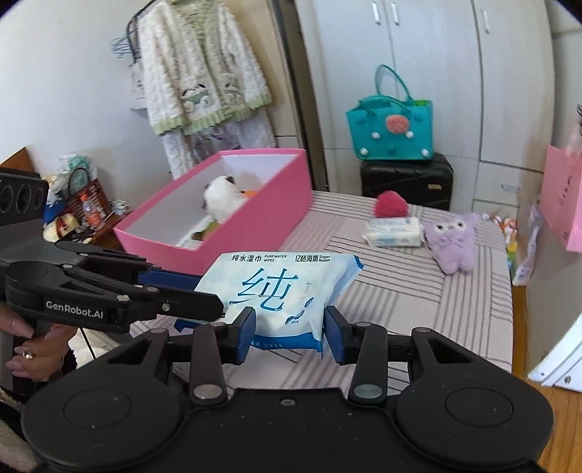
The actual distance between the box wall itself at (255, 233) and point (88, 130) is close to 1.387 metres.
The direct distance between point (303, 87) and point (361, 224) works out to 0.965 metres.
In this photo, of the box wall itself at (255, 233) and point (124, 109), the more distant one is point (124, 109).
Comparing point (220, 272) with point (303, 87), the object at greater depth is point (303, 87).
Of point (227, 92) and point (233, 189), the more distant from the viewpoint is point (227, 92).
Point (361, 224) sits 0.437 metres from the camera.
